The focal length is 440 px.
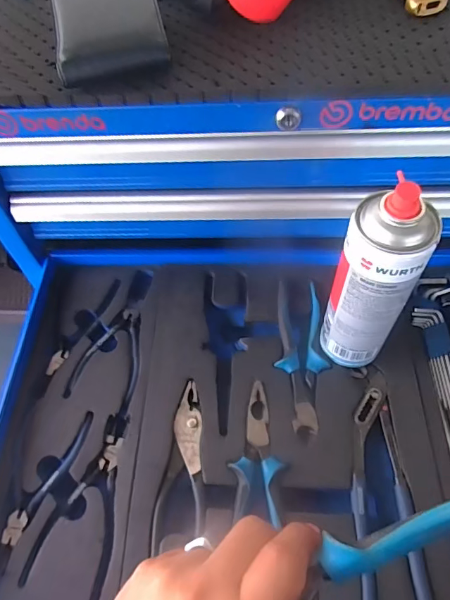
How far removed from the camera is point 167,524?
16.00 inches

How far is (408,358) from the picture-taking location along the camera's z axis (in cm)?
48.1

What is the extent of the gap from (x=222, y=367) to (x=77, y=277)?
218mm

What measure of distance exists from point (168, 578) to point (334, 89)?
0.358 metres

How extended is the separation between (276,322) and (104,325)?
0.677 feet

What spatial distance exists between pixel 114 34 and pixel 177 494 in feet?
1.338

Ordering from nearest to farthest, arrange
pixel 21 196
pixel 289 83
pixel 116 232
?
pixel 289 83, pixel 21 196, pixel 116 232

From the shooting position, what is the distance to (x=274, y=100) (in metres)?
0.364

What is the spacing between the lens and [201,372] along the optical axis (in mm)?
479

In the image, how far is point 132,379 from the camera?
48.1 centimetres

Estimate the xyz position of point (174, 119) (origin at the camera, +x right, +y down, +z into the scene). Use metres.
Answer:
(-0.044, -0.155, 0.379)

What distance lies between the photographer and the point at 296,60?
1.234 feet

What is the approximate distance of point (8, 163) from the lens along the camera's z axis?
443 millimetres

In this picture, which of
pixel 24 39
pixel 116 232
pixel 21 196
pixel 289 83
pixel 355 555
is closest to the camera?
pixel 355 555

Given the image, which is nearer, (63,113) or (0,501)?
(63,113)

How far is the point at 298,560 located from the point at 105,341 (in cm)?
35.9

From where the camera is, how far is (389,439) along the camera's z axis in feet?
1.434

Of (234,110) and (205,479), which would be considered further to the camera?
(205,479)

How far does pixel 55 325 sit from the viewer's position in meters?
0.525

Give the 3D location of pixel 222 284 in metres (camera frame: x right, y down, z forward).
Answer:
(-0.004, -0.019, 0.544)

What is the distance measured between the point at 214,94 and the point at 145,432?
326mm

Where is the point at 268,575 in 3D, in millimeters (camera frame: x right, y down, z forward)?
(20, 126, 197)

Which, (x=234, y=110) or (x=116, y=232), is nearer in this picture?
(x=234, y=110)
